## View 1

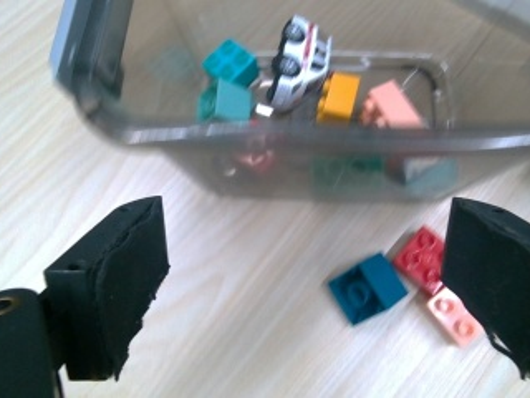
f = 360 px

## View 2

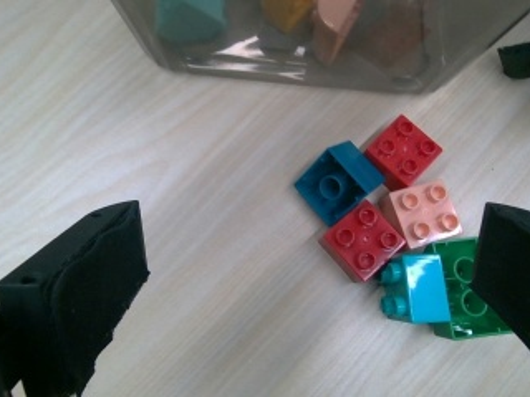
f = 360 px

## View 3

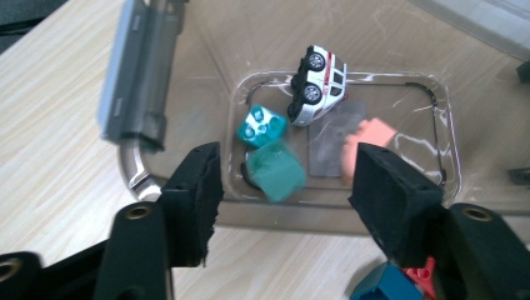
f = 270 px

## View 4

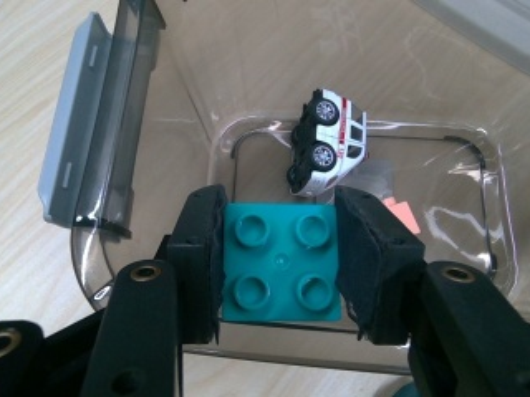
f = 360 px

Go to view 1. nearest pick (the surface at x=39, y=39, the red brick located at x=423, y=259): The red brick located at x=423, y=259
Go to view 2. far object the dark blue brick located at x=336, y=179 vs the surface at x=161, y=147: The surface at x=161, y=147
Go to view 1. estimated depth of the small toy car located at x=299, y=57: 25 centimetres
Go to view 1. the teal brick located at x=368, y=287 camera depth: 22 centimetres
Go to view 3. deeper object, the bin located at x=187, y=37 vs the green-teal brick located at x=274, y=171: The green-teal brick
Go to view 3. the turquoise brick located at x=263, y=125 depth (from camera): 23 centimetres
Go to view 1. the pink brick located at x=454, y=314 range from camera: 21 centimetres
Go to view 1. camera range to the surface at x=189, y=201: 27 centimetres
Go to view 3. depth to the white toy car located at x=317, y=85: 21 centimetres
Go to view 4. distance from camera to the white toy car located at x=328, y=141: 21 centimetres
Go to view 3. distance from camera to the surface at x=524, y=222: 10 centimetres
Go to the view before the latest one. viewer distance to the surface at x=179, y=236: 7 centimetres
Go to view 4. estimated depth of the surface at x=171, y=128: 17 centimetres
